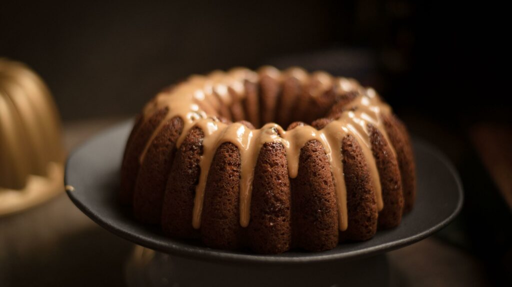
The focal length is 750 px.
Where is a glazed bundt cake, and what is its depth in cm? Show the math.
Position in the image: (269, 162)
Opposite edges: (123, 158), (412, 162)
Size in pixels = sqrt((412 - 123)^2 + (162 - 158)^2) = 289 px
Real size: about 21.9 cm
Distance = focal length * real size / size in pixels = 750 * 21.9 / 289 = 56.8 cm
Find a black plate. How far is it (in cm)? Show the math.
Position in the image: (110, 216)
Opposite edges: (67, 191), (454, 216)
Size in pixels = sqrt((454 - 67)^2 + (216 - 191)^2) = 388 px
Real size: about 30.8 cm
Distance = focal length * real size / size in pixels = 750 * 30.8 / 388 = 59.5 cm
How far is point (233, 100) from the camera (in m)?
0.690
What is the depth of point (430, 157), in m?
0.680
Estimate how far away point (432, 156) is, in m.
0.681
